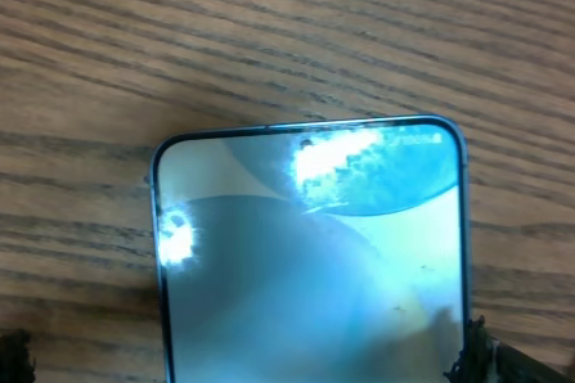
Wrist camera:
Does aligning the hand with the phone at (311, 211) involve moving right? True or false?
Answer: True.
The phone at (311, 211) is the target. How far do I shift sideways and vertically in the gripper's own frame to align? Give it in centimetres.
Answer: Right by 1.9 centimetres and up by 2.9 centimetres.
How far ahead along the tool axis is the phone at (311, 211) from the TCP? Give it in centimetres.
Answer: About 1.9 centimetres.
